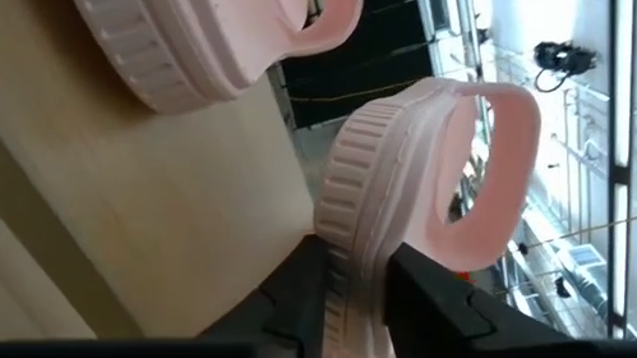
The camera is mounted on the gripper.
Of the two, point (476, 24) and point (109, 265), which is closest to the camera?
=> When point (476, 24) and point (109, 265) are compared by distance to the camera, the closer is point (109, 265).
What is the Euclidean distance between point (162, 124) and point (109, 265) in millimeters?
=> distance from point (162, 124) to point (109, 265) is roughly 48 millimetres
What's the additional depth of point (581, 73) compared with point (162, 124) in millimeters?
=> From the viewpoint, point (581, 73) is farther than point (162, 124) by approximately 3751 millimetres.
